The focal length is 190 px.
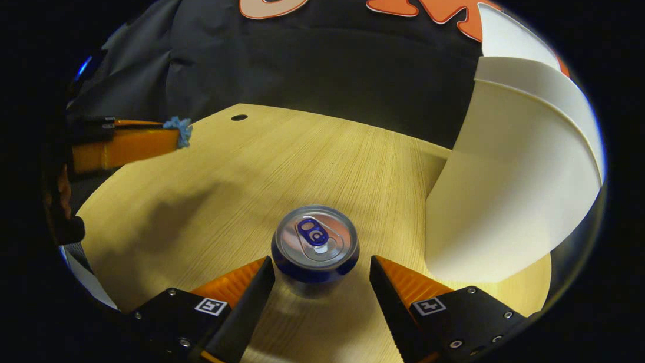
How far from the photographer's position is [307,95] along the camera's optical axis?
1.696 ft

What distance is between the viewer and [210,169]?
1.107 feet

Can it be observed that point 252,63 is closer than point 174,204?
No

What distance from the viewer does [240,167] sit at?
0.352 m

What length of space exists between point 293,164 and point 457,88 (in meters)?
0.438

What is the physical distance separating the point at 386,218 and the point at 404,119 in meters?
0.341

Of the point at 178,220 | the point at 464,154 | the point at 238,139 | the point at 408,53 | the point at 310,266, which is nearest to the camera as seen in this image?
the point at 310,266

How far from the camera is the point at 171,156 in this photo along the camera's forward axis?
37.4 centimetres

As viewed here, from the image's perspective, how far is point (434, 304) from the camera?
6.1 centimetres

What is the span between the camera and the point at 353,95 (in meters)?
0.461

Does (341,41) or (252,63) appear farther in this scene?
(252,63)

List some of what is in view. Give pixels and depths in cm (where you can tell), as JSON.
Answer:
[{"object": "blue pop can", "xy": [316, 243], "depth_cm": 11.5}, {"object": "bin wall", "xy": [508, 188]}]

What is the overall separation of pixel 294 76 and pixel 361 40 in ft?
0.765

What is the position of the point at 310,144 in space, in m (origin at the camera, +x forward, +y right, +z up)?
(0.420, -0.028, 0.095)

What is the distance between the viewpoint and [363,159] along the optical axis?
384 millimetres

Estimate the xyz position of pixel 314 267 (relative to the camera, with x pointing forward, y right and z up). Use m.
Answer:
(0.106, -0.005, -0.061)

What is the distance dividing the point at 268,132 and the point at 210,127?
21.1 cm

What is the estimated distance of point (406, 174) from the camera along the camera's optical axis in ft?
1.162
